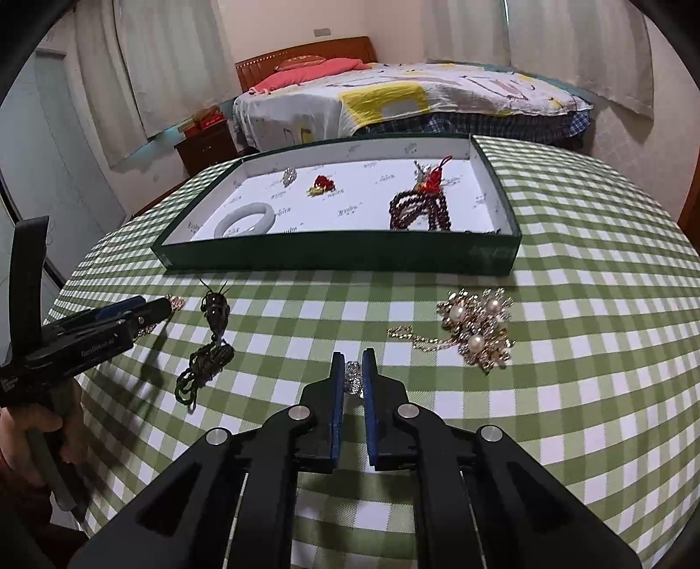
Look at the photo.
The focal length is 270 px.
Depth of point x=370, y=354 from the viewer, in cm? Approx. 11.7 centimetres.
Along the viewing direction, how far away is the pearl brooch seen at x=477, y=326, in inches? Approx. 5.1 inches.
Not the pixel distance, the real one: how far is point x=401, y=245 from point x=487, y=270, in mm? Approx. 60 millimetres.
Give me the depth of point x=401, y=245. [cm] Approx. 16.1 centimetres.
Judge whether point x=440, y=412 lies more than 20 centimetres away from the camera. Nope.
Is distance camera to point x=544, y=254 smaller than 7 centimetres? Nope.
